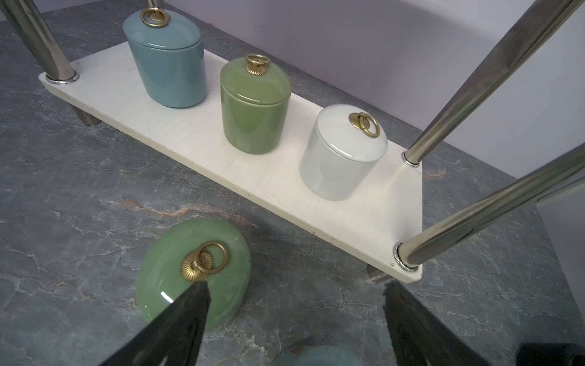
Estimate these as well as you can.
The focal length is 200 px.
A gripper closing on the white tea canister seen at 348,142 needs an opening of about 7 centimetres.
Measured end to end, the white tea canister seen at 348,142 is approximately 10 centimetres.
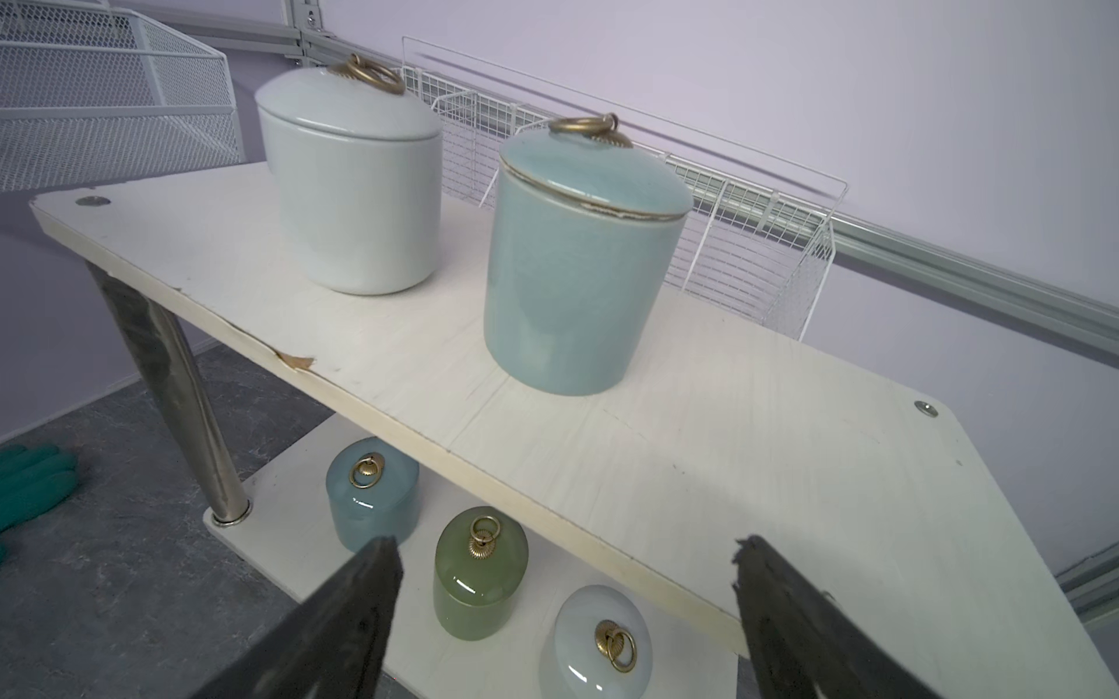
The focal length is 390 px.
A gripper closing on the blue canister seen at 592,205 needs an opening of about 7 centimetres.
